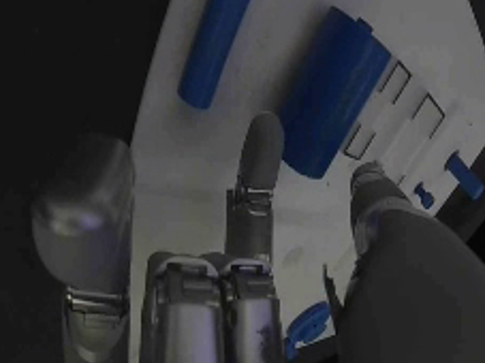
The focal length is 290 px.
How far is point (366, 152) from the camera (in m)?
0.180
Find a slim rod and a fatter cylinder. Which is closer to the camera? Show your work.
Slim rod: at (218, 24), depth ≈ 8.9 cm
Fatter cylinder: at (336, 77), depth ≈ 11.3 cm
Compare the depths: 8.9 < 11.3
Closer: slim rod
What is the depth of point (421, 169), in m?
0.253
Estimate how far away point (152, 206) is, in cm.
13.7
